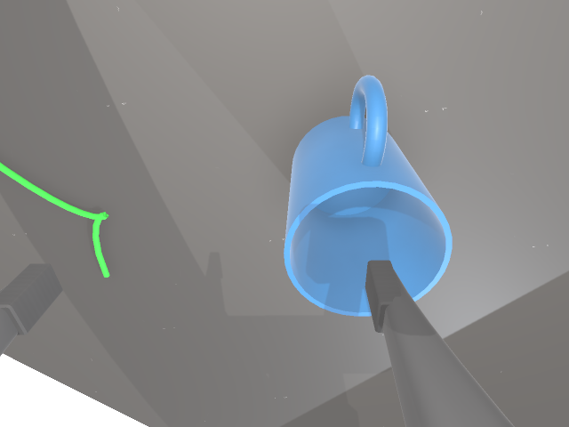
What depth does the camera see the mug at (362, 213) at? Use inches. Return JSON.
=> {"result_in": 11.5}
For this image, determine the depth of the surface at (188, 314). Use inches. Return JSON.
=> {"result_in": 14.5}
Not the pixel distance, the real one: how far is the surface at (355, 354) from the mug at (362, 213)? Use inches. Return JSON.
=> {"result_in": 7.2}
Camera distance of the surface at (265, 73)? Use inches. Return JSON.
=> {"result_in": 9.7}
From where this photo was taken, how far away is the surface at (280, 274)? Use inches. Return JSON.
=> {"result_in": 13.2}
